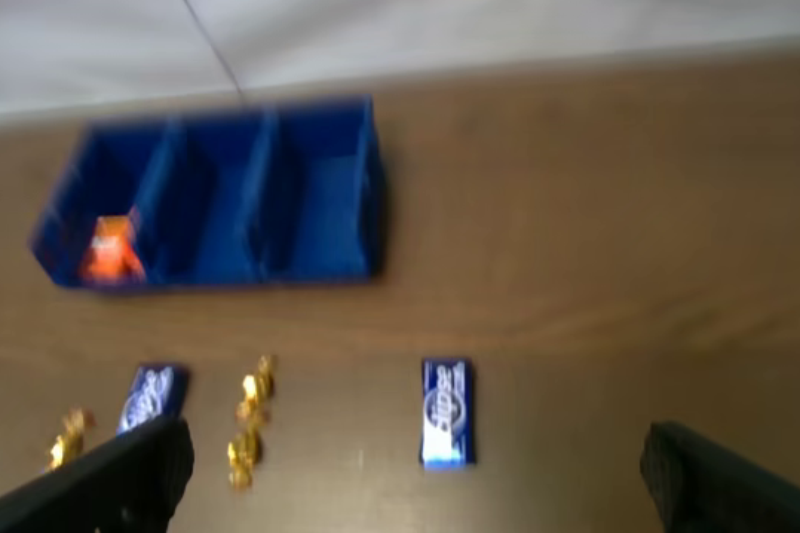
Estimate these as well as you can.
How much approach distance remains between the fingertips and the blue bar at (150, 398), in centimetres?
That'd be 21.3 cm.

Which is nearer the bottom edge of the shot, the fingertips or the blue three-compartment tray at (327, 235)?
The fingertips are nearer the bottom of the shot than the blue three-compartment tray at (327, 235).

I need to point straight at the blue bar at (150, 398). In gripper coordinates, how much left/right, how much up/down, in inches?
It's 8.7 in left and 7.8 in down.

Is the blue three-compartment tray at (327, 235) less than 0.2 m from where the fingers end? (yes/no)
no

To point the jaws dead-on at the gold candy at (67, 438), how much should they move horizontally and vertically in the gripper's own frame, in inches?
Go 12.0 in left and 9.6 in down.

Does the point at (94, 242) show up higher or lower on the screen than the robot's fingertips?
In the picture, the point at (94, 242) appears higher than the robot's fingertips.

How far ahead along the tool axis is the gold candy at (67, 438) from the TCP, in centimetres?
I'd say 21.2 cm.

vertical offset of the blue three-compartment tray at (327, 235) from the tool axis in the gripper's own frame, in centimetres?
Shift 12.0 cm down.

